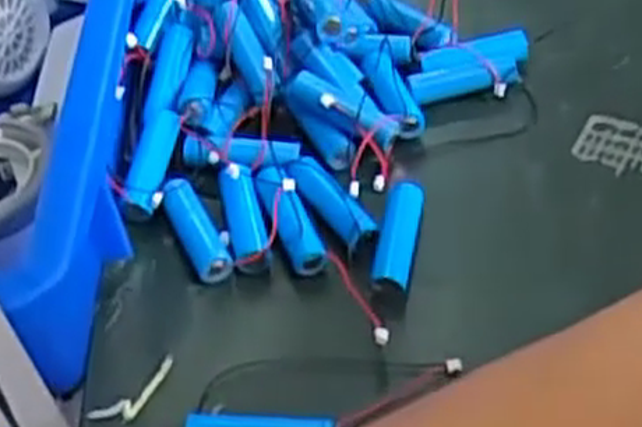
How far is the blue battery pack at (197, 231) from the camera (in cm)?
39.5
